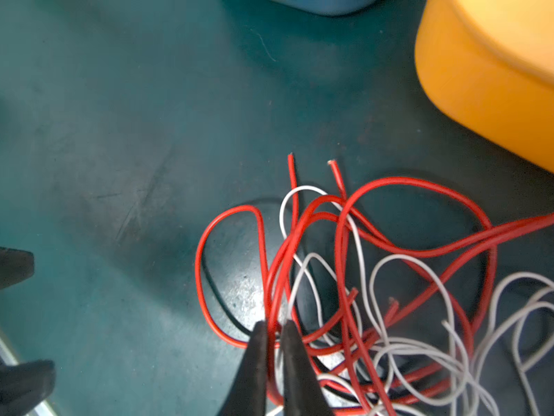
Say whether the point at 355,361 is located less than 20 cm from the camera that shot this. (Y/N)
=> Y
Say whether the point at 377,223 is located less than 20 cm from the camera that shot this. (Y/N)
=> Y
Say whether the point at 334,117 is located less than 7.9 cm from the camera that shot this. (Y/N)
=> N
